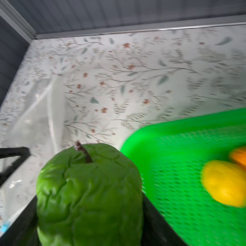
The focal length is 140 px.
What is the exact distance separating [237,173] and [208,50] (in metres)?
0.24

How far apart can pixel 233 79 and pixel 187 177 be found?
0.646ft

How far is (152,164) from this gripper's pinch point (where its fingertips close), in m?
0.23

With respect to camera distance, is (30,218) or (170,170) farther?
(170,170)

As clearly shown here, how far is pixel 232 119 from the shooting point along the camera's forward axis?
0.705ft

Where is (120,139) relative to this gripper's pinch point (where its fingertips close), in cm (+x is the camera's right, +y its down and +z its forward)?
(1.4, -1.1, 24.9)

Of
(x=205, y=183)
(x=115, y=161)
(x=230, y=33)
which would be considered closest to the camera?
(x=115, y=161)

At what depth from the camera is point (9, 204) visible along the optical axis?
371 mm

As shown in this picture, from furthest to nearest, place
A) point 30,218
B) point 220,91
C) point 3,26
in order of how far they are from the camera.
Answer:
1. point 3,26
2. point 220,91
3. point 30,218

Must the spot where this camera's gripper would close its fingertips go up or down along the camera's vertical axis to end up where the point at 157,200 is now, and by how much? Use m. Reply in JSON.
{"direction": "down", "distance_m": 0.091}

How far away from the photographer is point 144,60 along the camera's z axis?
38.3 centimetres

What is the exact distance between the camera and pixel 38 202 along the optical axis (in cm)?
6.2

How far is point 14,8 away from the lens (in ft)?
1.62

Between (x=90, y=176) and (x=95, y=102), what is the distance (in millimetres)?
338

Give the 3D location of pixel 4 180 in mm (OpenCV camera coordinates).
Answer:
(-178, 81, 175)

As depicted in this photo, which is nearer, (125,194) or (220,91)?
(125,194)

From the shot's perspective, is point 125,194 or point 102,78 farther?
point 102,78

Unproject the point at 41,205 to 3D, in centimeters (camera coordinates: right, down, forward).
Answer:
(-3.9, 3.7, 6.0)

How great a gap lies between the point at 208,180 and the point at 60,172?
250mm

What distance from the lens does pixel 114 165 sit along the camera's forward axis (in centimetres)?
7.7

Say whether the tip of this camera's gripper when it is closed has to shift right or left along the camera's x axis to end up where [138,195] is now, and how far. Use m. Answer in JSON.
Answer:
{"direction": "right", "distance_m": 0.030}

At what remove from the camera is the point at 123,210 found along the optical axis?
0.06 metres

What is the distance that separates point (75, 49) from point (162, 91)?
0.34m

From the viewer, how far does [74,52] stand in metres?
0.47

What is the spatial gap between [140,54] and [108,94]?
0.428 ft

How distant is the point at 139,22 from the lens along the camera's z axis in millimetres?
440

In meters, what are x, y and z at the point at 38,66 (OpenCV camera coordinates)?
(-0.357, -0.225, 0.516)
